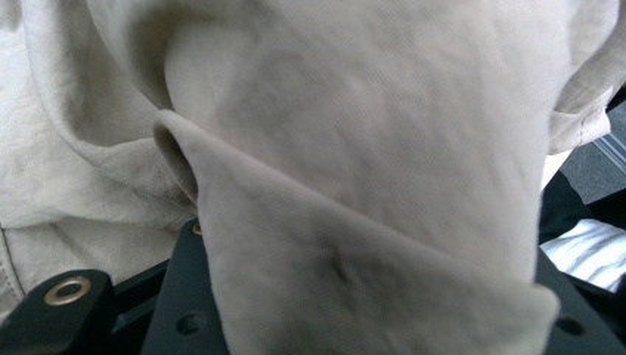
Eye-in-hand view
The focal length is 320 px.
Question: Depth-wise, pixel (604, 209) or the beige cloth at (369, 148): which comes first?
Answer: The beige cloth at (369, 148)

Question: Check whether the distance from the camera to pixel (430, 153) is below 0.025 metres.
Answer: No

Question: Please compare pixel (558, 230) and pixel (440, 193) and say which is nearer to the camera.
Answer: Pixel (440, 193)

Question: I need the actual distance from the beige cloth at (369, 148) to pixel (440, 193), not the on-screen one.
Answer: 0.015 metres

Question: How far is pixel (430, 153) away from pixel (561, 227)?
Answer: 0.344 metres

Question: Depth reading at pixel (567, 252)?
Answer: 0.293 metres

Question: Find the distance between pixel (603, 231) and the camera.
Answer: 0.304 metres

